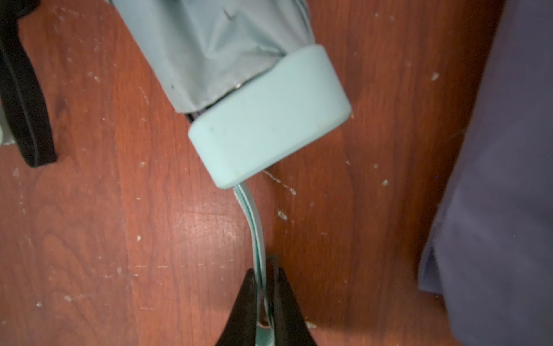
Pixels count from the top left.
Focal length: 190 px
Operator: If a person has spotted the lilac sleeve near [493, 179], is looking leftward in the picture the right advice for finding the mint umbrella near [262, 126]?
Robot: yes
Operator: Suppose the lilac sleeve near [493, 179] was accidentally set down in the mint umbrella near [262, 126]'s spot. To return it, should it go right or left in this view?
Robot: right
